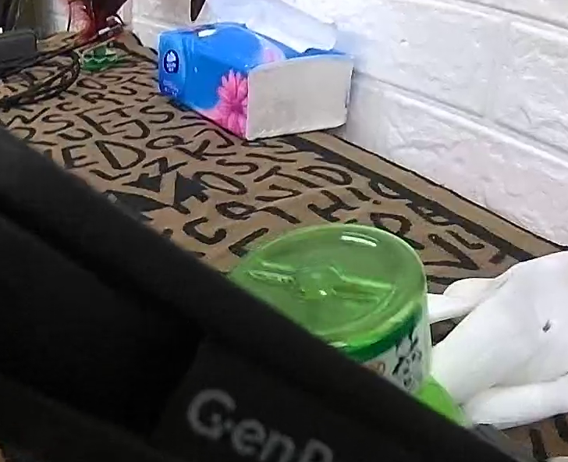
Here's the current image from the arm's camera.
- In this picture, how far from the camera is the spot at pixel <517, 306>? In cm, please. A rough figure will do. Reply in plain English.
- The spot at pixel <517, 306> is at a depth of 18 centimeters.
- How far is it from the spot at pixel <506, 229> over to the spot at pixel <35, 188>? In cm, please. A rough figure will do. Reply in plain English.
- The spot at pixel <506, 229> and the spot at pixel <35, 188> are 32 centimeters apart.
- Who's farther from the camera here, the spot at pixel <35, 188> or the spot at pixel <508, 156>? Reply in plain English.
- Of the spot at pixel <35, 188> and the spot at pixel <508, 156>, the one sitting further away is the spot at pixel <508, 156>.
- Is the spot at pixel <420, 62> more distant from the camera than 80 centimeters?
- no
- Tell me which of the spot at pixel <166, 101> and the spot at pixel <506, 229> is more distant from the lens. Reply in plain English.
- Of the pair the spot at pixel <166, 101> and the spot at pixel <506, 229>, the one farther out is the spot at pixel <166, 101>.
